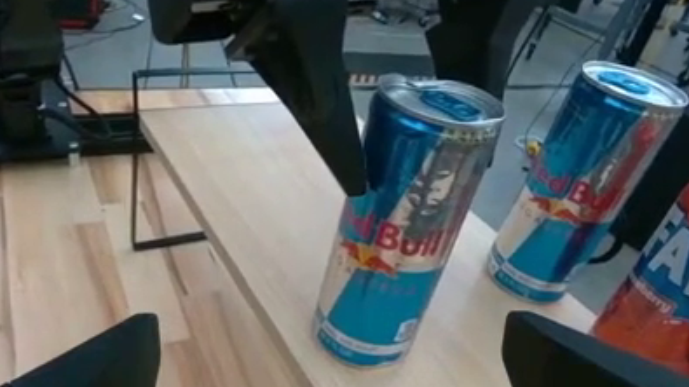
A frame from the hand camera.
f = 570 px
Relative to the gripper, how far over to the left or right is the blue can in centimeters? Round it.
4 centimeters right
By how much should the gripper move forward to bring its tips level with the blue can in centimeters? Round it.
12 centimeters
